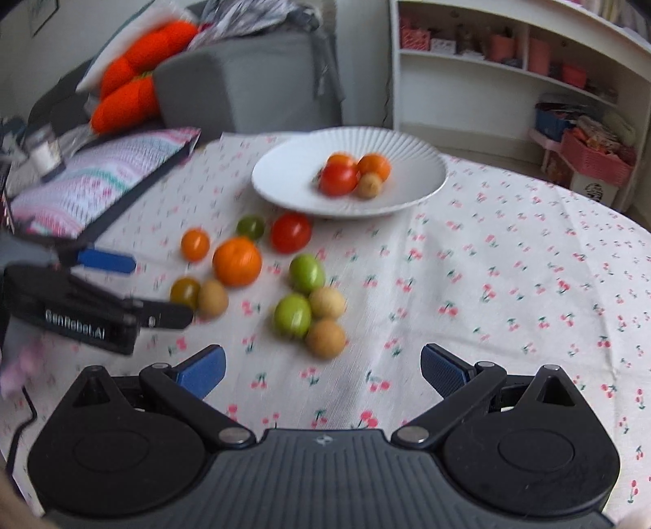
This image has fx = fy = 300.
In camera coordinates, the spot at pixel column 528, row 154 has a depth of 107.3cm.
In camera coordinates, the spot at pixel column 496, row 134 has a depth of 108.9cm.
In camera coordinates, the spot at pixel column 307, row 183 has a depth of 33.3cm.
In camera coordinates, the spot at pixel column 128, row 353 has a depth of 11.9cm.
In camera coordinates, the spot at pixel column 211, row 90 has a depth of 44.1cm.
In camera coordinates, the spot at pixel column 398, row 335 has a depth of 20.7cm.
